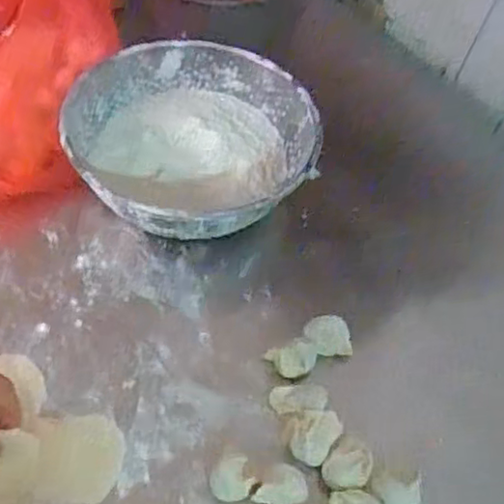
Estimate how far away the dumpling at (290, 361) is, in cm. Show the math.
Edges: (273, 367), (317, 349)
True size ≈ 3.7 cm
Size in the image = √((317 - 273)² + (367 - 349)²) = 48 px
Focal length ≈ 660 px
Depth = focal length × true size / size in the image = 660 × 3.7 / 48 = 50.9 cm
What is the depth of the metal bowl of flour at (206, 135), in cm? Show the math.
Edges: (58, 132), (323, 132)
True size ≈ 24.4 cm
Size in the image = 323 - 58 = 265 px
Depth = focal length × true size / size in the image = 660 × 24.4 / 265 = 60.8 cm
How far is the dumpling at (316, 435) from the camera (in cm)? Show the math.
Edges: (316, 410), (316, 467)
True size ≈ 4.1 cm
Size in the image = 467 - 410 = 57 px
Depth = focal length × true size / size in the image = 660 × 4.1 / 57 = 47.5 cm
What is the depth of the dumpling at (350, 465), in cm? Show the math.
Edges: (347, 435), (347, 489)
True size ≈ 3.8 cm
Size in the image = 489 - 435 = 54 px
Depth = focal length × true size / size in the image = 660 × 3.8 / 54 = 46.4 cm
